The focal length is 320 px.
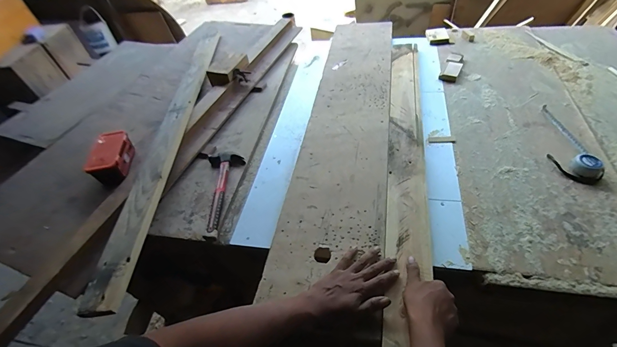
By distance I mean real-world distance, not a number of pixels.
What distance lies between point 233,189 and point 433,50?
87.0 cm

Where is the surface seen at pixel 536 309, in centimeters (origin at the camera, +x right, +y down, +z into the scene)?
(45.6, 27.2, 63.7)

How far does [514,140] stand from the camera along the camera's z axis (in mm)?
814

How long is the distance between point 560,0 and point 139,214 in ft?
7.760

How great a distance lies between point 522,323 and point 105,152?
44.01 inches

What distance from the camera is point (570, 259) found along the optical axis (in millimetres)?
592

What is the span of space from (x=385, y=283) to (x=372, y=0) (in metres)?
2.177

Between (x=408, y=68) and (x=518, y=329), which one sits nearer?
(x=518, y=329)

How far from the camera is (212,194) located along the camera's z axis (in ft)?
2.667

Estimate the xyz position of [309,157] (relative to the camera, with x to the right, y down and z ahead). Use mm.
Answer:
(3, -42, 837)

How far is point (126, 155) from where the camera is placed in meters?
0.895

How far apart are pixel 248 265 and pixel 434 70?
0.859m

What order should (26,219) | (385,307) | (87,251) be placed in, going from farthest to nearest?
(26,219), (87,251), (385,307)

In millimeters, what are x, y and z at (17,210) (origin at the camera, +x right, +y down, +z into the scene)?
(-795, 101, 869)

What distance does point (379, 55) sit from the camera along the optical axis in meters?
1.147

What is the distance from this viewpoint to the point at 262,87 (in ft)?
3.691

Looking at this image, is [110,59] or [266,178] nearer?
[266,178]

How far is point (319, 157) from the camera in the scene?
835 mm

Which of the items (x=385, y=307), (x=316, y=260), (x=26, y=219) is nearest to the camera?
(x=385, y=307)

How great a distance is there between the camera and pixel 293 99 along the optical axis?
1.076 m

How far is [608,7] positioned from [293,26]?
158.3 centimetres

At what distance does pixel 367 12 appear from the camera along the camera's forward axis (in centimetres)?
228.5

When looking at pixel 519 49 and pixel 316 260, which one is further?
pixel 519 49
